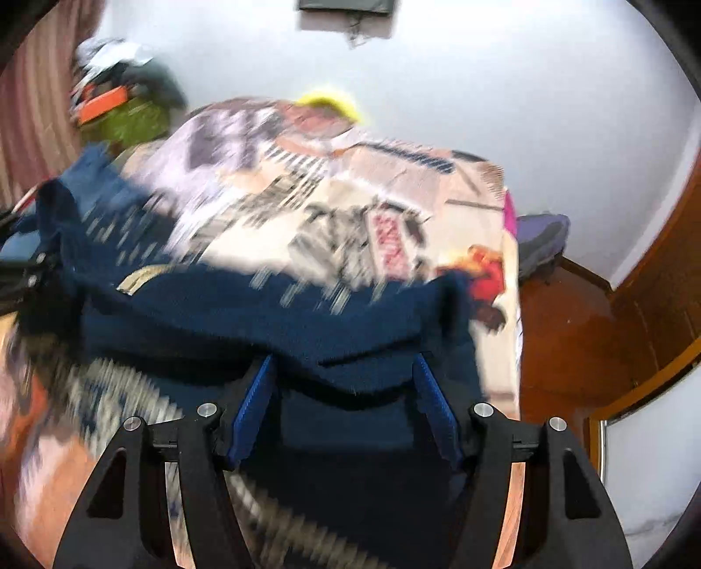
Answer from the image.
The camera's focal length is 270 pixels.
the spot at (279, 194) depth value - 401 millimetres
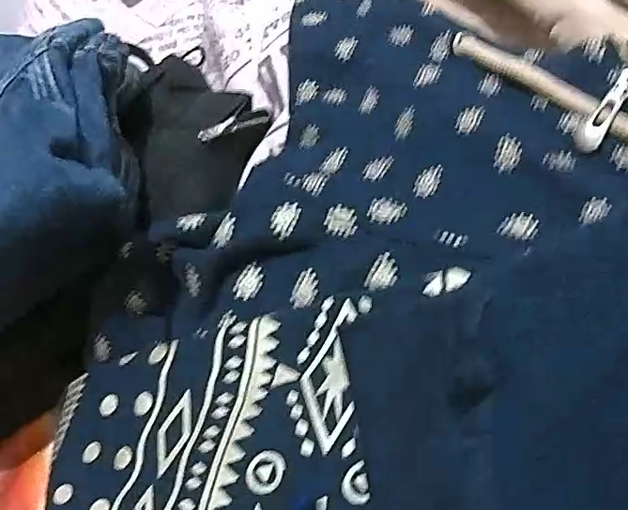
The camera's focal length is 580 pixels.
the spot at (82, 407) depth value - 203 millimetres
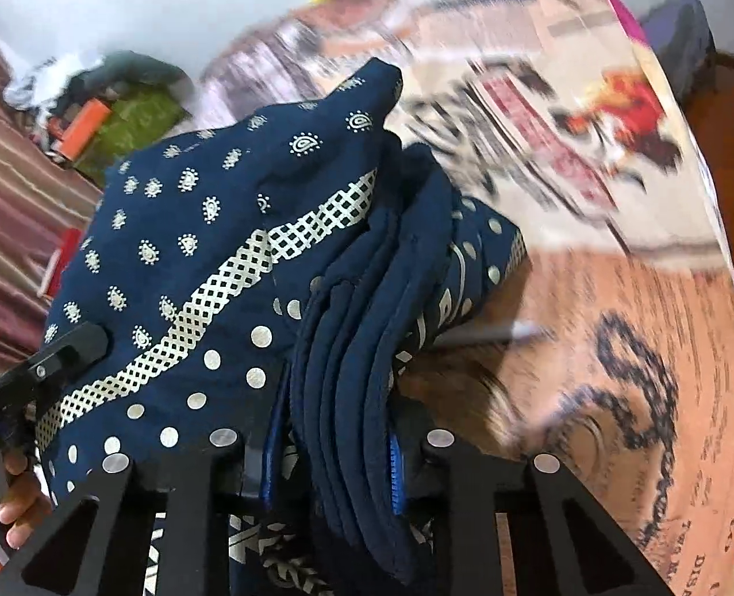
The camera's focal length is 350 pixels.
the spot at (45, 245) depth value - 1174 millimetres
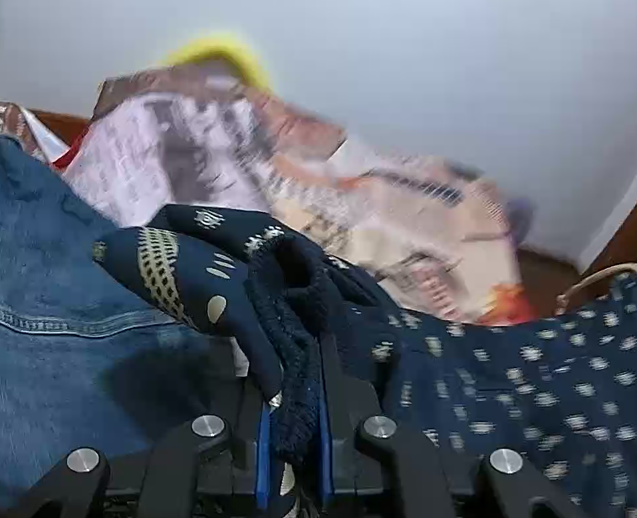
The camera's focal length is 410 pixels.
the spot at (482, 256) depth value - 655 millimetres
